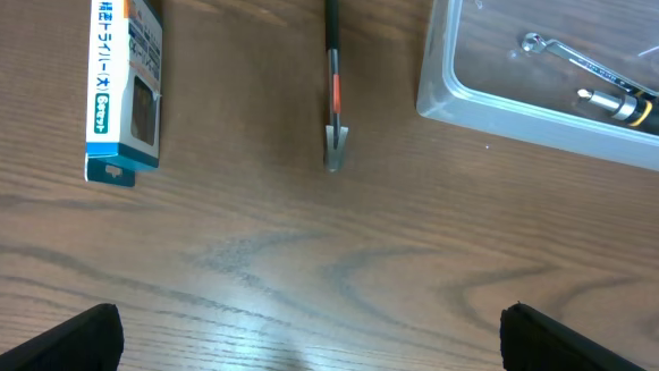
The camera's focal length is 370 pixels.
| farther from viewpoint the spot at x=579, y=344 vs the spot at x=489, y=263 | the spot at x=489, y=263 |
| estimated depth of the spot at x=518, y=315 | 90 mm |
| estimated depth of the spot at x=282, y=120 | 330 mm |
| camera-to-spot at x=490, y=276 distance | 336 mm |
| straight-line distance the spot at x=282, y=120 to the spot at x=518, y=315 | 271 mm |
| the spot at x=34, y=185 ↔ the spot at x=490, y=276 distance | 406 mm |
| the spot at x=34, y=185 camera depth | 305 mm |
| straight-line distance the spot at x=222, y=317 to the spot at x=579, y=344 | 289 mm |
